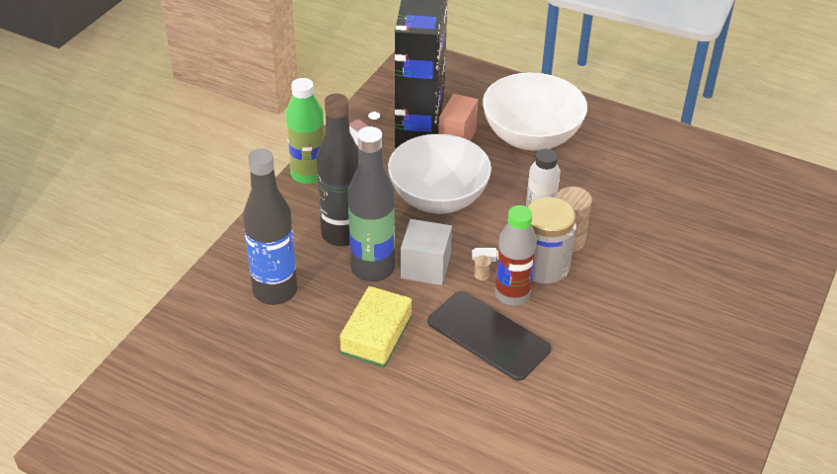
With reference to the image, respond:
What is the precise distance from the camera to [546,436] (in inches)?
53.97

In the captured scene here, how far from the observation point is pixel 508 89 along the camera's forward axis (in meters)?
1.80

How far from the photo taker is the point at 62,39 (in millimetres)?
3433

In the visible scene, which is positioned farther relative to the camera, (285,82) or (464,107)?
(285,82)

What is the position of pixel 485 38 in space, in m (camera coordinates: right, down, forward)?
(0.204, -0.608, 3.506)

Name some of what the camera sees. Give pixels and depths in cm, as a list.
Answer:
- block (459,117): 171.4 cm
- box (419,67): 164.4 cm

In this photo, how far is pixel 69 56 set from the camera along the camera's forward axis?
3.41m

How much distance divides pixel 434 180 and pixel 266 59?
1520 mm

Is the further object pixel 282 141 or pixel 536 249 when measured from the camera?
pixel 282 141

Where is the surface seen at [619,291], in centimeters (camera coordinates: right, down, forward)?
(27.0, 7.4, 154.3)

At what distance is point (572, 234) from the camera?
150.3 centimetres

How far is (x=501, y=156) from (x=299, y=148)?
31.2 centimetres

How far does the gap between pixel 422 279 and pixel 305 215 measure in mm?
212

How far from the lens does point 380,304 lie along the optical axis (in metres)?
1.47

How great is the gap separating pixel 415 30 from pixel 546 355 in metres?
0.49

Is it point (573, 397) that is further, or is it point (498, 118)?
point (498, 118)

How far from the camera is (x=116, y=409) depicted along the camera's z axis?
1393 mm

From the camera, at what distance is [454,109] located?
1727 mm
